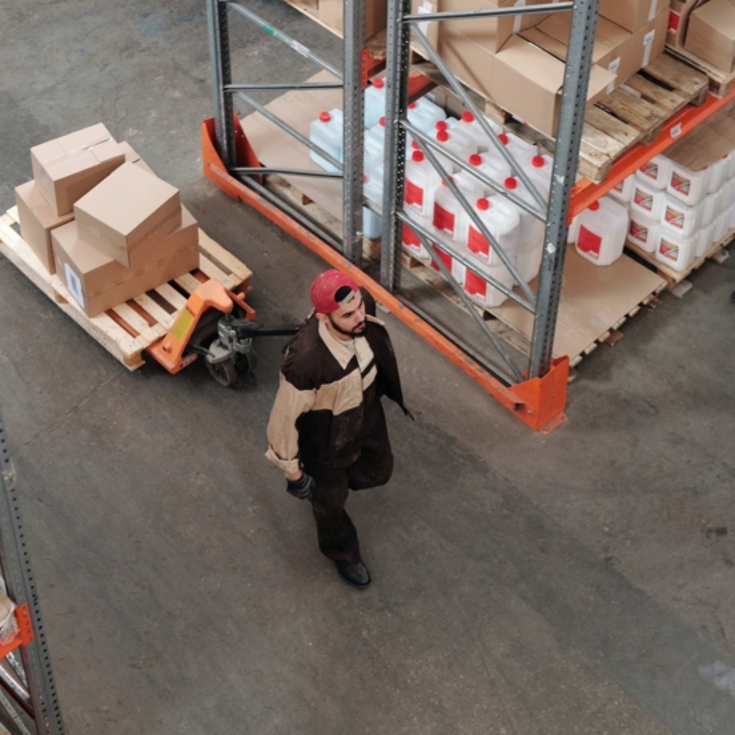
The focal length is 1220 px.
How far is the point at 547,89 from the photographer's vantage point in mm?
5700

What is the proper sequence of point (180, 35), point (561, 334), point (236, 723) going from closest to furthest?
1. point (236, 723)
2. point (561, 334)
3. point (180, 35)

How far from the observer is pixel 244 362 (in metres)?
7.23

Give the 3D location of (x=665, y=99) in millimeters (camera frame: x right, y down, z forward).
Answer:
(1505, -1357, 6180)

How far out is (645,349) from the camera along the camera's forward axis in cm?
748

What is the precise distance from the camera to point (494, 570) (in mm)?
6441

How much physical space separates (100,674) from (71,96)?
4.77m

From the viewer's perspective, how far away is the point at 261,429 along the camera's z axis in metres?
7.08

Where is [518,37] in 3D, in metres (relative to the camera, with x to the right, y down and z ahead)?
(0.74, -1.60, 5.94)

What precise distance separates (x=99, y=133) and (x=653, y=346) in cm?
362

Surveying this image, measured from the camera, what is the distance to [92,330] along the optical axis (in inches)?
289

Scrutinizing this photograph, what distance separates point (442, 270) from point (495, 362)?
66 cm

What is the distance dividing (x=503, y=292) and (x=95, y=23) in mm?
4723

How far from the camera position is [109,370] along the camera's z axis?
7.37 metres

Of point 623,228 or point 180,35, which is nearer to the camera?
point 623,228

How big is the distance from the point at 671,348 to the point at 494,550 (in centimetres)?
188

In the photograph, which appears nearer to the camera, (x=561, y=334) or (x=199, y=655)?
(x=199, y=655)

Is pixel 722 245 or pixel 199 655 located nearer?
pixel 199 655

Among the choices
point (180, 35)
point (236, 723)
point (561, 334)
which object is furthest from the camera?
point (180, 35)

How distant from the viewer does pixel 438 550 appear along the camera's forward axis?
653 centimetres

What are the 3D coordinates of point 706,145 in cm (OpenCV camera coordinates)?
(203, -133, 732)

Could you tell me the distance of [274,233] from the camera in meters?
8.20

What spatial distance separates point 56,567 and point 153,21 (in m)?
4.99
